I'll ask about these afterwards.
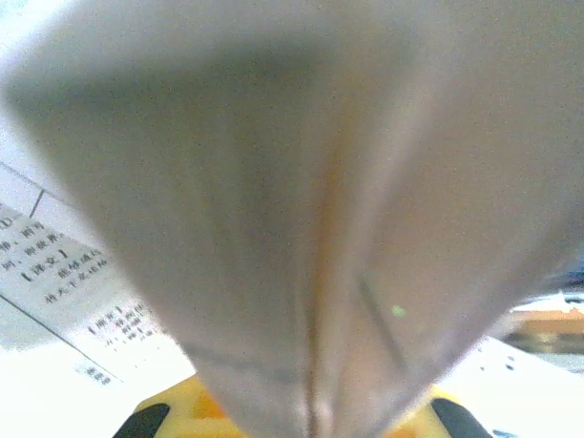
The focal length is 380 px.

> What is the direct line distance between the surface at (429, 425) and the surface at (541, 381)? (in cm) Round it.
38 centimeters
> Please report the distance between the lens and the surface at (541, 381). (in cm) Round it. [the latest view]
35 centimeters
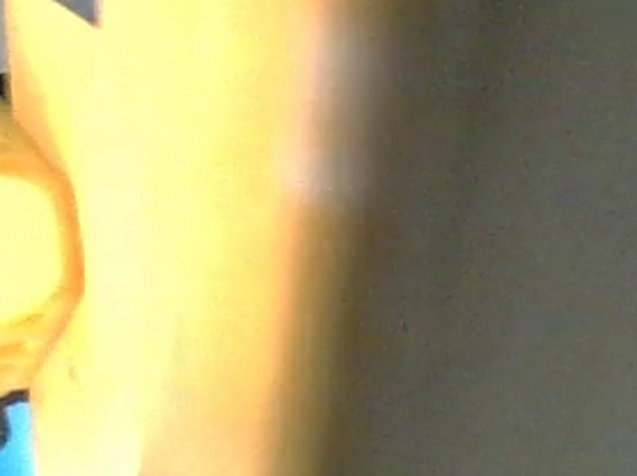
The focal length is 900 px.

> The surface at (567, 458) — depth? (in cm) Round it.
5 centimeters
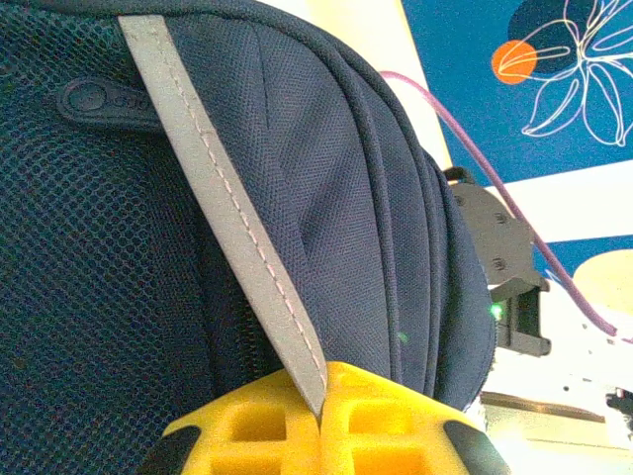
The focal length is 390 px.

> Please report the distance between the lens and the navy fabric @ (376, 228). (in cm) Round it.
12 centimeters
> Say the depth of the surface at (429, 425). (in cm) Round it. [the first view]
6 centimeters
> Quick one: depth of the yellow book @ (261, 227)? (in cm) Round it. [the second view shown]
5 centimeters
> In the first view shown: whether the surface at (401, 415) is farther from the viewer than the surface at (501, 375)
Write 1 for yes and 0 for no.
0
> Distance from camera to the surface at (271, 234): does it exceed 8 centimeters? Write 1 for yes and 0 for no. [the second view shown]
0
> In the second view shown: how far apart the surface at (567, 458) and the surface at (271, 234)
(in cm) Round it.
2 centimeters
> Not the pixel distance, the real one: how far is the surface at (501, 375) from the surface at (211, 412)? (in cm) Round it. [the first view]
38 centimeters
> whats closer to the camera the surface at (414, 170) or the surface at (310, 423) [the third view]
The surface at (310, 423)
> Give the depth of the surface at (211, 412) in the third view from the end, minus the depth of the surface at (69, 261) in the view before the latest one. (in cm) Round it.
-5 centimeters
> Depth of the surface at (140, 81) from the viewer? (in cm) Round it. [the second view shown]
8 centimeters
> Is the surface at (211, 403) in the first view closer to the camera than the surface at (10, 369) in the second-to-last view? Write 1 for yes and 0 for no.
1
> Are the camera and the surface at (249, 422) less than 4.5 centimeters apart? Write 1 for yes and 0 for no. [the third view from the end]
0
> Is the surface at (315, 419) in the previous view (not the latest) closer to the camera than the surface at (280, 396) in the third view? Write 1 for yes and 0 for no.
1
